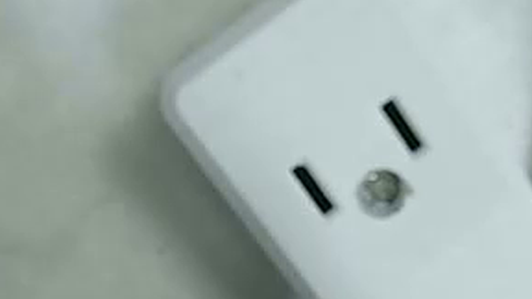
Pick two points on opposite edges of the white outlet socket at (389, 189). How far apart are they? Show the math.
True span ~ 3.0 cm
Edge pixels: (282, 267), (472, 130)
Span in pixels = sqrt((472 - 282)**2 + (267 - 130)**2) = 234 px
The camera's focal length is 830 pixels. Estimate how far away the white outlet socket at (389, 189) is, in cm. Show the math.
Depth = focal length * true span / span in pixels = 830 * 3.0 / 234 = 10.6 cm
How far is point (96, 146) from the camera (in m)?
0.123
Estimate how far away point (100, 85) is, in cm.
12.0
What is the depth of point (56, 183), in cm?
12.5
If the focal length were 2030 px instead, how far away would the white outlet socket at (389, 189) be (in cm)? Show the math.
Depth = focal length * true span / span in pixels = 2030 * 3.0 / 234 = 26.0 cm
